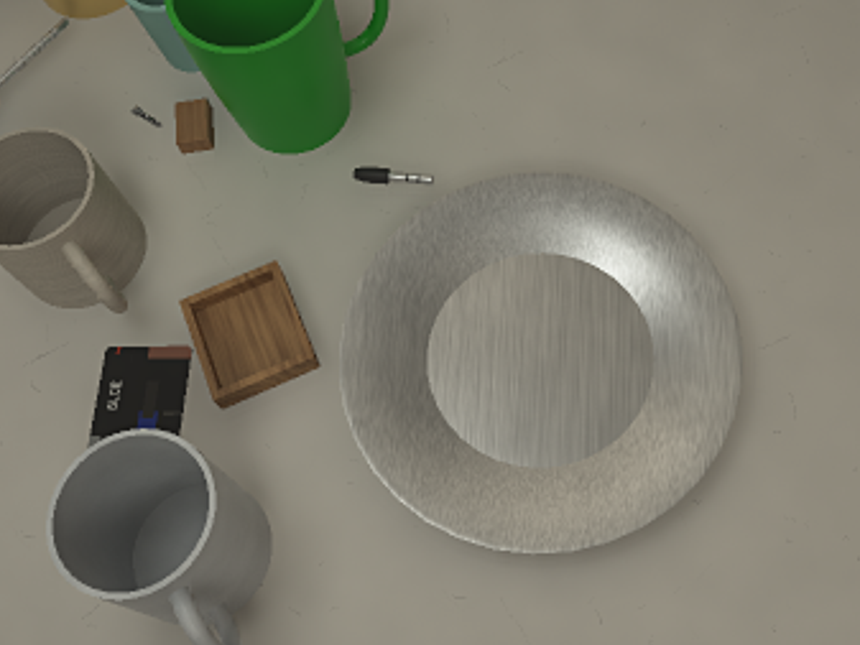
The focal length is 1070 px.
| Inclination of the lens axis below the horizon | 67° |
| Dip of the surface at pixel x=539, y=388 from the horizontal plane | 0° |
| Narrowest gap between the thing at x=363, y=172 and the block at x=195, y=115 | 10.0 cm |
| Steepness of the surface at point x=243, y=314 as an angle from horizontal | 0° |
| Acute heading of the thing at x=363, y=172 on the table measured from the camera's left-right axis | 8° |
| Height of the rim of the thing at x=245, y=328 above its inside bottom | 1.3 cm |
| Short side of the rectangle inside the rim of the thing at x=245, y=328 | 5.3 cm |
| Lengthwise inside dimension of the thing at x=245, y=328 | 6.0 cm |
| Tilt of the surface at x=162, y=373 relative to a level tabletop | 0° |
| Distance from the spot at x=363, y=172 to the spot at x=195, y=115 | 12.3 cm |
